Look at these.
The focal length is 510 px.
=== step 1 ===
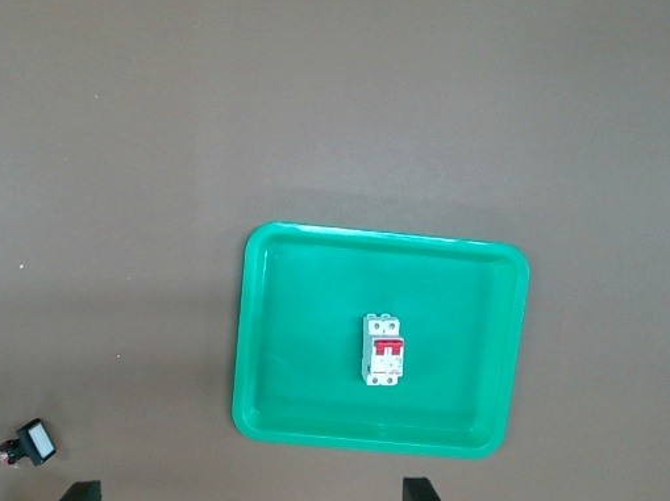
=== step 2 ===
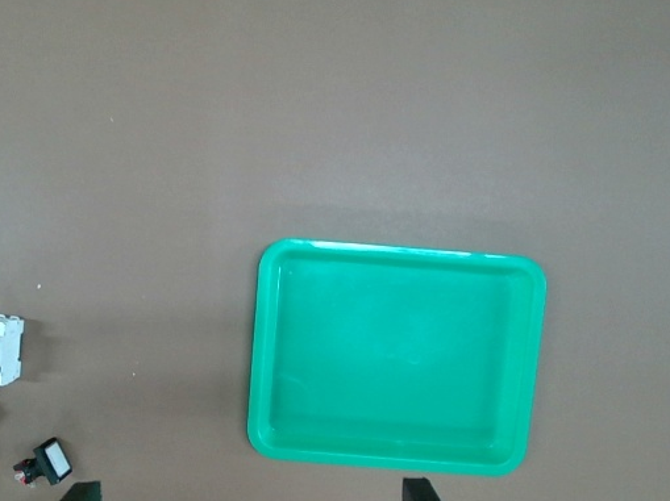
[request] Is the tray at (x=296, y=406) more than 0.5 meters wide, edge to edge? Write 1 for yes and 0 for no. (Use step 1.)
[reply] 0
